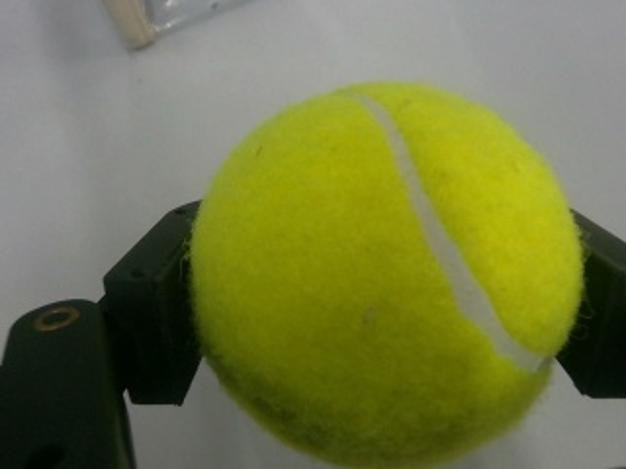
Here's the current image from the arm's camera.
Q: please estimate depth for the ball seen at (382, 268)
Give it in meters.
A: 0.061
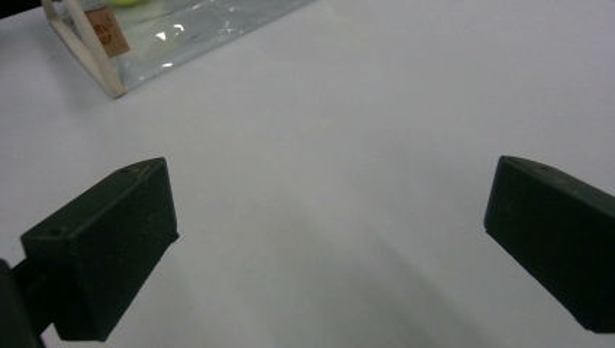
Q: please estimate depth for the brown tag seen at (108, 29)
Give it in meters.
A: 0.221
